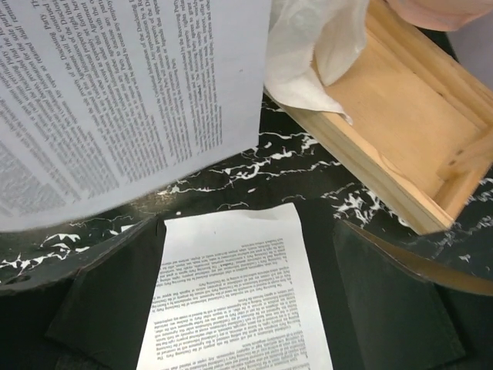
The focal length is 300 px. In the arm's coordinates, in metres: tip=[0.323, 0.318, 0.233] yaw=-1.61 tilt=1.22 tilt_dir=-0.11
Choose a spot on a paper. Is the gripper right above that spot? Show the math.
Paper: pixel (235, 306)
Going straight down, the gripper lands at: (212, 267)
Gap right in the picture ≈ 0.028 m
Gap up in the picture ≈ -0.043 m
Picture right, in the arm's axes = (cos(yaw), sin(yaw)) = (cos(-1.61), sin(-1.61)) = (-0.039, -0.999)
Picture up, in the arm's axes = (-sin(yaw), cos(yaw)) = (0.999, -0.039)
Move = gap right × picture right + gap up × picture up = 0.028 × (-0.039, -0.999) + (-0.043) × (0.999, -0.039) = (-0.044, -0.026) m
New position = tip + move = (0.323, 0.318) + (-0.044, -0.026) = (0.279, 0.292) m
Distance to move = √((-0.044)² + (-0.026)²) = 0.051 m
Lined up (within 0.02 m)? 0.051 ≥ 0.02, so no
